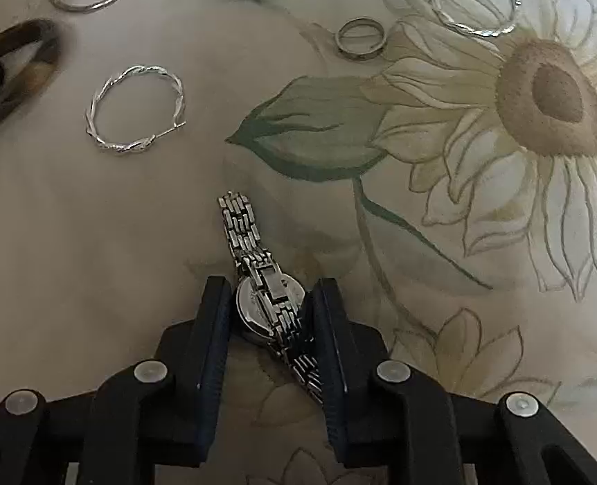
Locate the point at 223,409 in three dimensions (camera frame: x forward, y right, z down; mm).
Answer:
(101, -18, 42)

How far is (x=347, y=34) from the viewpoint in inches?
5.84

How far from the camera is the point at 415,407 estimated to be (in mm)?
67

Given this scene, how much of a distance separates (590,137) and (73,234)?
0.581ft

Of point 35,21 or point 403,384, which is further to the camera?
point 35,21

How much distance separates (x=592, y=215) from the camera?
11.3cm

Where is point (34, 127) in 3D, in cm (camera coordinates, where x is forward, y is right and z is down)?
(13.8, -10.2, -4.2)

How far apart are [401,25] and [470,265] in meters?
0.097

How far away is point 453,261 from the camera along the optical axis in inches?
4.43

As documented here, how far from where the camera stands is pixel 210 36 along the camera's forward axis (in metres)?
0.153

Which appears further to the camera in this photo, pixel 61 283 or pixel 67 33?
pixel 67 33

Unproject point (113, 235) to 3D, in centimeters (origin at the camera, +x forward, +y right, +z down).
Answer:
(12.1, -5.6, -0.1)

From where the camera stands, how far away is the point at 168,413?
0.069m

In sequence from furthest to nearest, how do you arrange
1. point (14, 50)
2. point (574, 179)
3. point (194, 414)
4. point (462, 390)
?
1. point (14, 50)
2. point (574, 179)
3. point (462, 390)
4. point (194, 414)

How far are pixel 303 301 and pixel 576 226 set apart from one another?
8.7 centimetres

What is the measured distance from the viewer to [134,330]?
0.109m

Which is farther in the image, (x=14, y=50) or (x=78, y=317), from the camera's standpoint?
(x=14, y=50)

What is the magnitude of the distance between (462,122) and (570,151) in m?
0.040

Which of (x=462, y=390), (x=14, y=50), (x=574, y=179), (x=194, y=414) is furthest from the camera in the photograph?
(x=14, y=50)

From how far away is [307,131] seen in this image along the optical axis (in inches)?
5.21

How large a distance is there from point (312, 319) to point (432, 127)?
7.3 cm

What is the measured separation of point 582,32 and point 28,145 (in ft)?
0.750

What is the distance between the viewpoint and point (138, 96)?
0.142 metres
